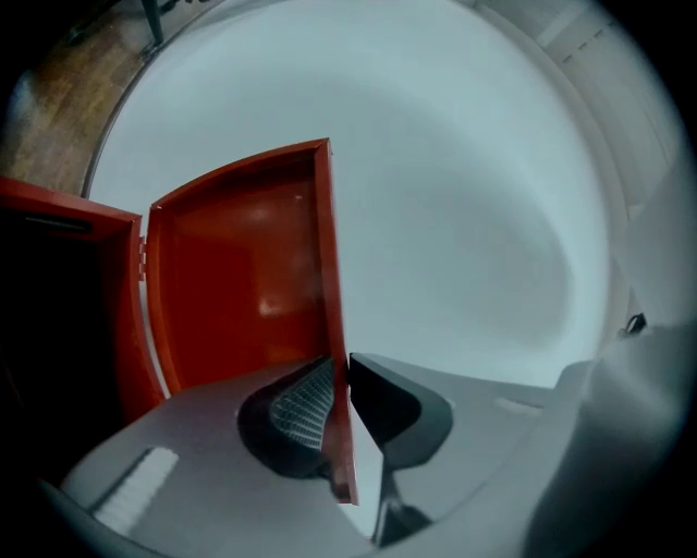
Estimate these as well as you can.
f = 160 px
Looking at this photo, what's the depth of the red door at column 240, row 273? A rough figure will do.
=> 12 cm
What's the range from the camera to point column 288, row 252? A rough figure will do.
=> 12 cm
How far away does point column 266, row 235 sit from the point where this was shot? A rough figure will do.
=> 12 cm
